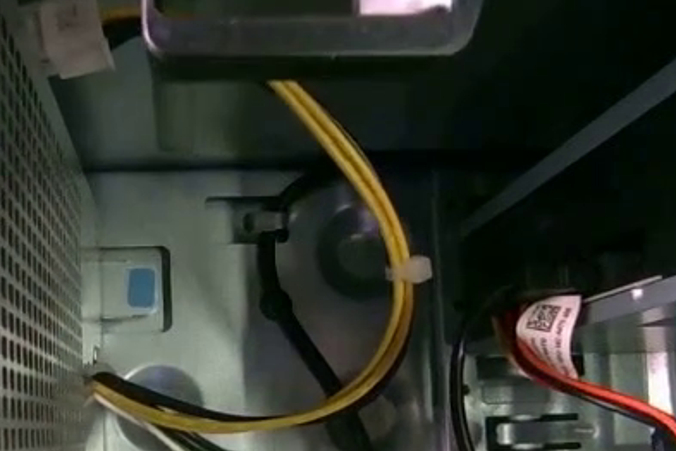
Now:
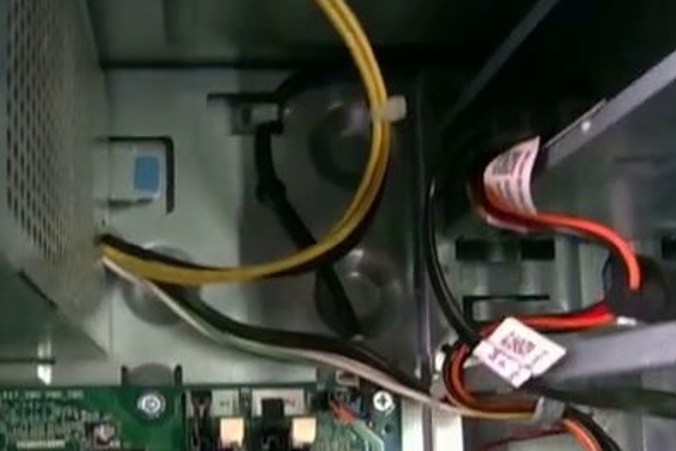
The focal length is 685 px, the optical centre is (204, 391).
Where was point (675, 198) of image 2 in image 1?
out of view
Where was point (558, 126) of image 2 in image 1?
[602, 285]
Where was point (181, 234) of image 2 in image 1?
[180, 352]
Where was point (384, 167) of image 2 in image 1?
[408, 324]
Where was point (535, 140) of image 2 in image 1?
[576, 297]
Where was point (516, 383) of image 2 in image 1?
out of view
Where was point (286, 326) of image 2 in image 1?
out of view
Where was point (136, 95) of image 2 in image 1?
[128, 201]
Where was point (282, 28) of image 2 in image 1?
[287, 137]
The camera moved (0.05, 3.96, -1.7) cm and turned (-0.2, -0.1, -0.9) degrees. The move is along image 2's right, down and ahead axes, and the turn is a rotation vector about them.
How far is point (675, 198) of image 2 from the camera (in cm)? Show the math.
Same point in image 1: out of view, so can't triangulate
Estimated depth: about 18.6 cm
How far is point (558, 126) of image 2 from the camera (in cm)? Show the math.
Same point in image 1: (602, 285)
Lens distortion: small
With the camera's turn undone = (602, 285) rotated by (0.2, 0.1, 0.9) degrees = (605, 289)
Parallax in y = 289 - 126 = 163 px
Pixels from centre = 289 - 391 = -102 px
Depth = (focal length * move down - pixels from centre * move ahead) / parallax = (685 * 3.96 - (-102) * (-1.7)) / 163 = (2712.6 - 173.4) / 163 = 2539.2 / 163 = 15.6 cm
